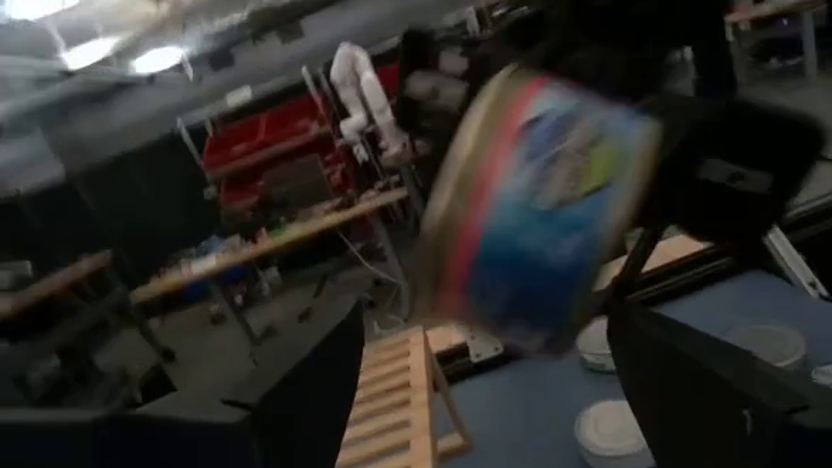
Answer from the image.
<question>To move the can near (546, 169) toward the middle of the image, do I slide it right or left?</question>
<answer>left</answer>
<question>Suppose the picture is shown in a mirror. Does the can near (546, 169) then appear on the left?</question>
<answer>yes</answer>
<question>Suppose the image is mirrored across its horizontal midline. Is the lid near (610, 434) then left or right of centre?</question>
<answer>right</answer>
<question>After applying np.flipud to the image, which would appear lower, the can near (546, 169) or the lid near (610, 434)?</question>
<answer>the can</answer>
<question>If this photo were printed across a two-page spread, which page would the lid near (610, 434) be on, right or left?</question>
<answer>right</answer>
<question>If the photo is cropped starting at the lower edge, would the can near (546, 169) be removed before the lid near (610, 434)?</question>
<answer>no</answer>
